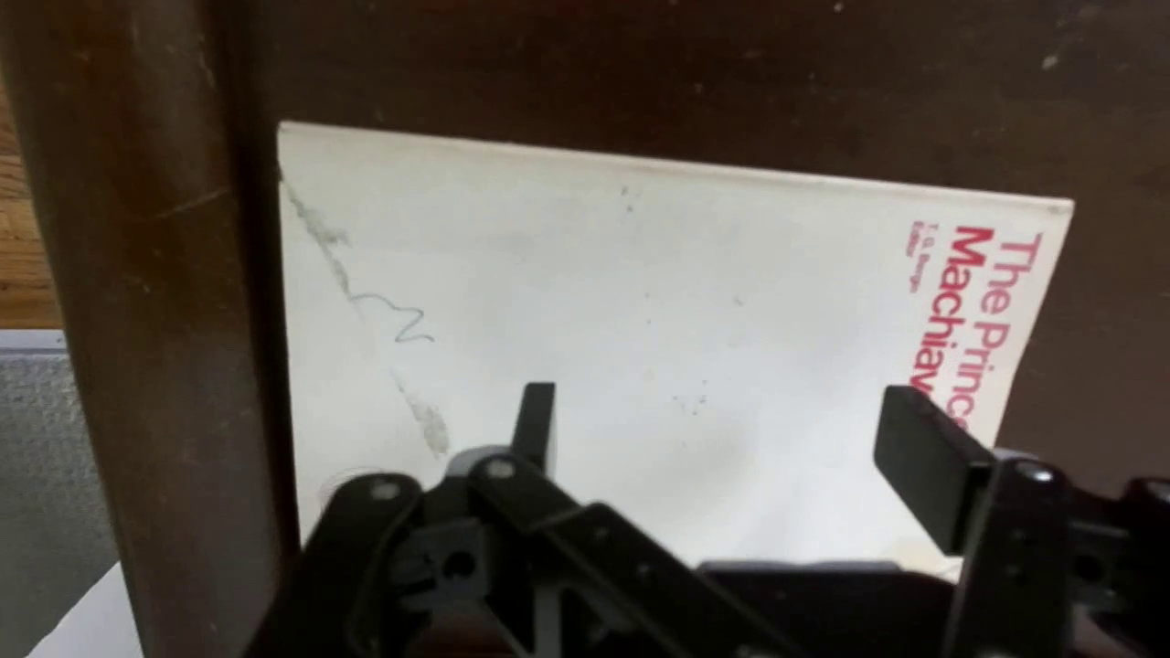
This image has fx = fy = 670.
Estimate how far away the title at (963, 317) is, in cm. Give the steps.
Actual span ≈ 2.3 cm
Edge pixels: (930, 307), (1010, 333)
Span in pixels = √((1010 − 930)² + (333 − 307)²) = 84 px
Distance from the camera = focal length × actual span ÷ span in pixels = 670 × 2.3 ÷ 84 = 18.3 cm
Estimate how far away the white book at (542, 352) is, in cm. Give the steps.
Actual span ≈ 19.4 cm
Edge pixels: (287, 328), (1006, 398)
Span in pixels = √((1006 − 287)² + (398 − 328)²) = 722 px
Distance from the camera = focal length × actual span ÷ span in pixels = 670 × 19.4 ÷ 722 = 18.0 cm
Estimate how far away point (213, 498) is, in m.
0.173
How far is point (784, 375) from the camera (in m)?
0.181
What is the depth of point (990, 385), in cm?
18.3
